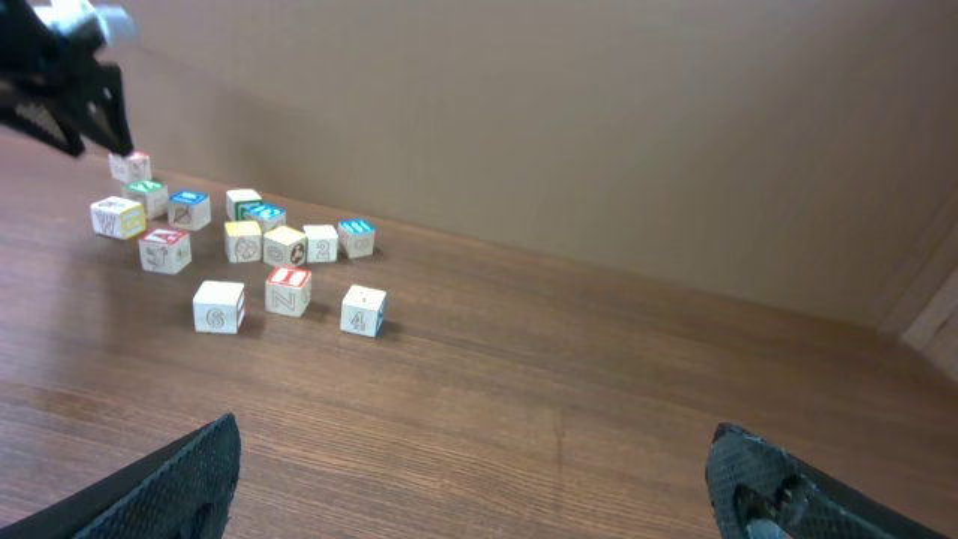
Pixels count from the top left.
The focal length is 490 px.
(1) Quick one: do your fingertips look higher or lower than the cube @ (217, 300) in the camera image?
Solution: Lower.
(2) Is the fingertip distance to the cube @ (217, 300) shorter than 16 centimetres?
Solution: No.
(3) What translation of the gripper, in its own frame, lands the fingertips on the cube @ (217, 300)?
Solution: 19.4 centimetres to the left, 10.1 centimetres down, 24.7 centimetres forward.
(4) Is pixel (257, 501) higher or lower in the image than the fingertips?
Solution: Lower.
